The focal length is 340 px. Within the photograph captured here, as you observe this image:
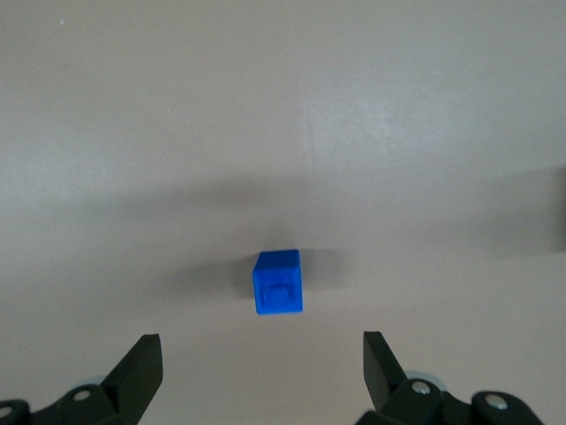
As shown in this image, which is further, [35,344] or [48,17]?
[35,344]

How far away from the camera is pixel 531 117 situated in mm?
364

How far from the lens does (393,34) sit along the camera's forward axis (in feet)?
1.169

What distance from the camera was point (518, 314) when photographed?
0.400 meters

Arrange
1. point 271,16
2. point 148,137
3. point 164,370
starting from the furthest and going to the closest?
1. point 164,370
2. point 148,137
3. point 271,16

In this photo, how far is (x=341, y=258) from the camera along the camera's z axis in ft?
1.303

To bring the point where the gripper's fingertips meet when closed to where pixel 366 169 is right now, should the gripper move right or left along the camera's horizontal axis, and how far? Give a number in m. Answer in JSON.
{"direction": "right", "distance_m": 0.098}

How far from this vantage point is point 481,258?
39.1 centimetres

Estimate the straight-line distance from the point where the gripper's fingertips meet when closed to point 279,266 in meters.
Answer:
0.182

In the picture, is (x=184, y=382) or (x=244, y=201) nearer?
(x=244, y=201)

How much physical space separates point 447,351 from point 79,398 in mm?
422

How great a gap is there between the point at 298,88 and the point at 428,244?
228mm

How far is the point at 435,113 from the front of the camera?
14.47 inches

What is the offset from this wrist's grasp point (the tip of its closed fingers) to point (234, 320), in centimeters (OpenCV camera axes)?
(-5.4, 7.8, 25.9)

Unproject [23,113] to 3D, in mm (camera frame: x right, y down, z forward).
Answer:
(-299, -113, 383)

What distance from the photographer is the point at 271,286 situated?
13.02 inches

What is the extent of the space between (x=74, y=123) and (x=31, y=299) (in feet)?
0.741

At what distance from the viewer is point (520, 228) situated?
38.4 cm

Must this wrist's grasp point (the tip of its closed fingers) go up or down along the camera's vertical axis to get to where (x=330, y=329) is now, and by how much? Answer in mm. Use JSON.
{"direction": "down", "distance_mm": 88}

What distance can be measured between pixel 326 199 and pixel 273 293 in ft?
0.404

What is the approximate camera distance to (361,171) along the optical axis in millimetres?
380

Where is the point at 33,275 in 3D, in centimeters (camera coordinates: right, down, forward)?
(-31.1, 7.7, 41.4)

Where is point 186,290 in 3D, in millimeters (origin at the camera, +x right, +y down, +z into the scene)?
(-122, 94, 410)

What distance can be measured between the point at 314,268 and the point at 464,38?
296mm

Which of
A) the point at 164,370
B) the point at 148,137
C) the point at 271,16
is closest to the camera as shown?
the point at 271,16

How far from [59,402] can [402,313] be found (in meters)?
0.376

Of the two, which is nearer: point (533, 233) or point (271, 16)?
point (271, 16)
